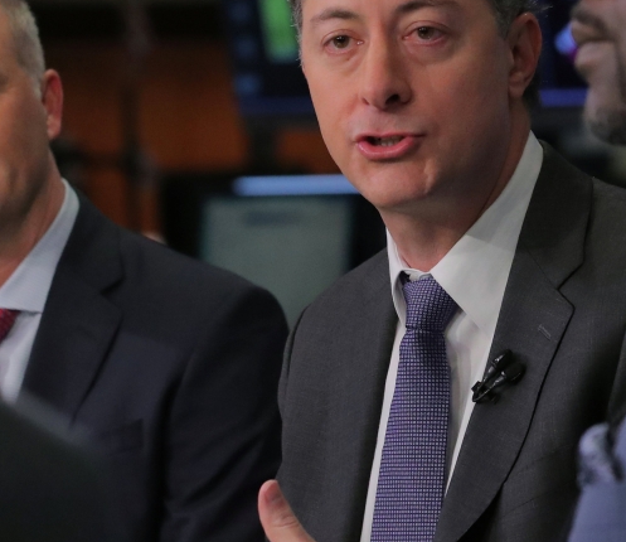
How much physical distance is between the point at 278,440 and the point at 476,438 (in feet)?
1.70

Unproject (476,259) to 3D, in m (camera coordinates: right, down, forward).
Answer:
(0.17, -0.01, 1.57)

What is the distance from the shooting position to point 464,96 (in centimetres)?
157

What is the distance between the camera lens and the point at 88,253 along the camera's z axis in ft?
6.88

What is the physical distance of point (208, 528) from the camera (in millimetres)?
1881

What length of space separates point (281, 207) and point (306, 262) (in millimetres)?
143

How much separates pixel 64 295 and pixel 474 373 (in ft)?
2.31

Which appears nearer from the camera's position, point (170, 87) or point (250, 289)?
point (250, 289)

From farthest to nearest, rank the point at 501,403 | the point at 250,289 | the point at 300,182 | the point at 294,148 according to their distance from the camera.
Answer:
the point at 294,148 → the point at 300,182 → the point at 250,289 → the point at 501,403

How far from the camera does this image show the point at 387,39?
157 cm

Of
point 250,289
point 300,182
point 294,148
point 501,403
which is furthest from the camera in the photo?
point 294,148

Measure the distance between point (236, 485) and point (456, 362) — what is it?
1.41 ft

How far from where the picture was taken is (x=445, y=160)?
61.0 inches

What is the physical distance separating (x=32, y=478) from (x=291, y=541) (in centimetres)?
95

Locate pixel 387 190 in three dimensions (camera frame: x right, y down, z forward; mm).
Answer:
(78, -84, 1555)

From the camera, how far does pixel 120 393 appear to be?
6.41ft

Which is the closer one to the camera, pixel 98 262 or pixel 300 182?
pixel 98 262

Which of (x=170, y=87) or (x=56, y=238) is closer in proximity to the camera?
(x=56, y=238)

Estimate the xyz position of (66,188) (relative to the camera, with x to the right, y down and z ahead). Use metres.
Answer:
(-0.35, -0.12, 2.17)

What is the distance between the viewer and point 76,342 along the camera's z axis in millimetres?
2006

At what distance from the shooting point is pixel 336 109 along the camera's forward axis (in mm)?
1607

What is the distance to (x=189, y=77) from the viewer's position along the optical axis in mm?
11058

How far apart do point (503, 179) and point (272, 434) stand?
526mm
